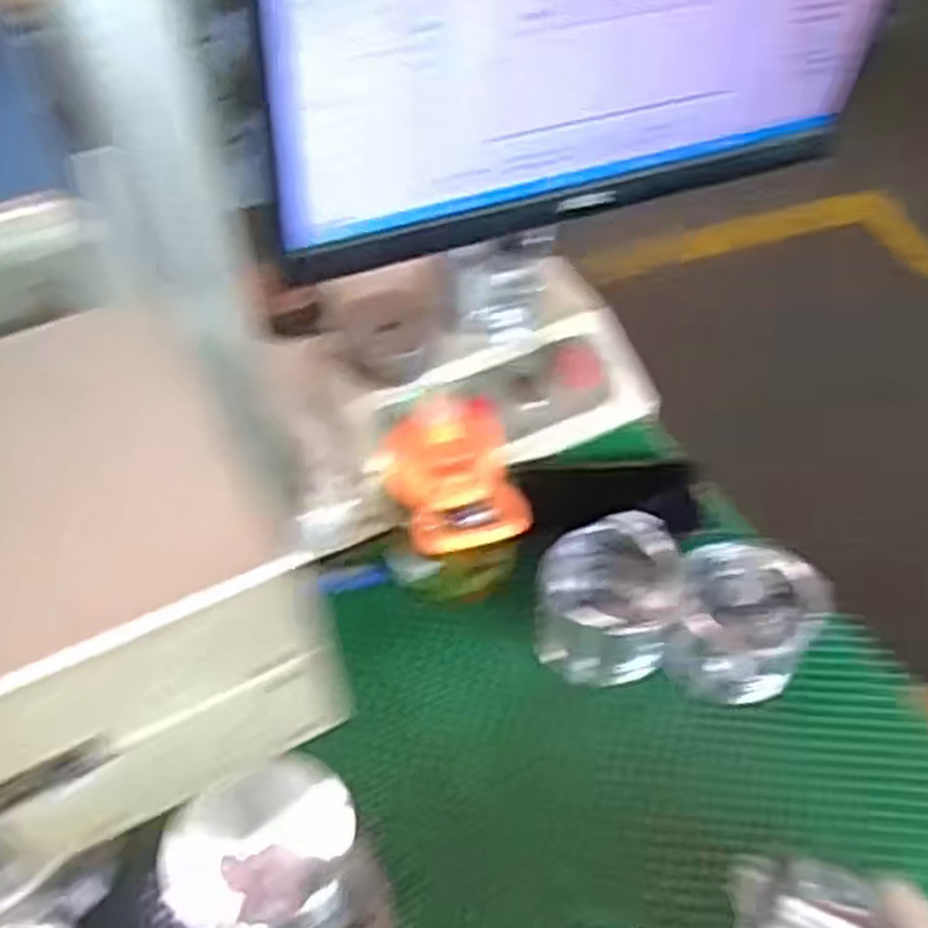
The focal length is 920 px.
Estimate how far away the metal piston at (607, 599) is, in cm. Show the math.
Endpoints: (608, 515), (608, 686)
Real span: about 12.4 cm
Span in pixels = 686 - 515 = 171 px
Distance from the camera = focal length * real span / span in pixels = 920 * 12.4 / 171 = 66.7 cm
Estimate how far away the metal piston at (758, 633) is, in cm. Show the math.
Endpoints: (673, 618), (830, 618)
Real span: about 11.3 cm
Span in pixels = 830 - 673 = 157 px
Distance from the camera = focal length * real span / span in pixels = 920 * 11.3 / 157 = 66.2 cm
